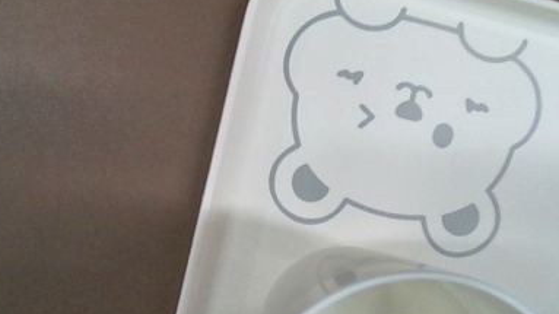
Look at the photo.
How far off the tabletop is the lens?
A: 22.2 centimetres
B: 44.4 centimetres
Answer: A
